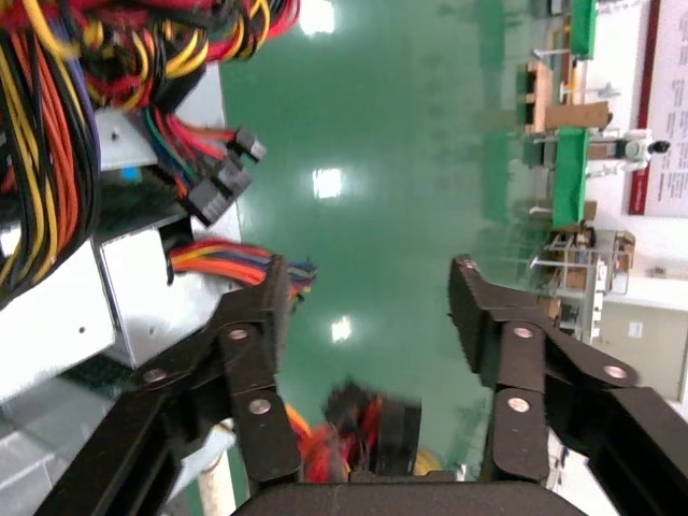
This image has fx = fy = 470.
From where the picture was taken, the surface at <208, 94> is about 24.7 centimetres away.
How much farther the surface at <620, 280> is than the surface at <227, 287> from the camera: 568.9 centimetres.
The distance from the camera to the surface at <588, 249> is 572.8 centimetres.
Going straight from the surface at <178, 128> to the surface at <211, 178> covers 2.8 centimetres.
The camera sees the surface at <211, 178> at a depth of 23.7 centimetres.
